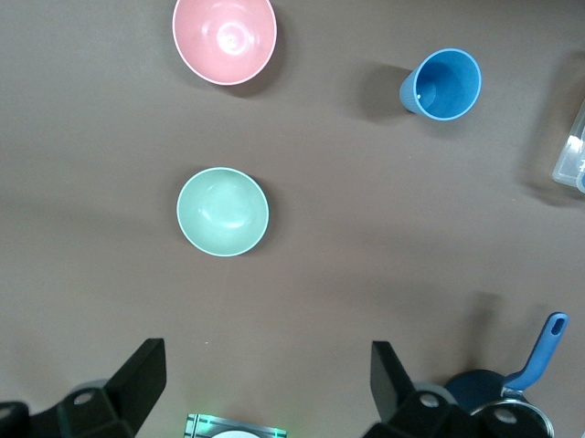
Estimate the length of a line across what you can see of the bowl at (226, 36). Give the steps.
True size ≈ 13.4 cm
Edge pixels: (175, 42), (275, 42)
Size in the image = 275 - 175 = 100 px
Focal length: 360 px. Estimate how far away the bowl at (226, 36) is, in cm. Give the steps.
Distance from the camera = focal length · true size / size in the image = 360 · 13.4 / 100 = 48.2 cm
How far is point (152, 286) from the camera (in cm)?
61.1
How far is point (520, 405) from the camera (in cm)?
57.5
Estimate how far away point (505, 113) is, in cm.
54.2
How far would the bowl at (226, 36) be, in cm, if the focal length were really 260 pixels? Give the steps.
Distance from the camera = focal length · true size / size in the image = 260 · 13.4 / 100 = 34.8 cm
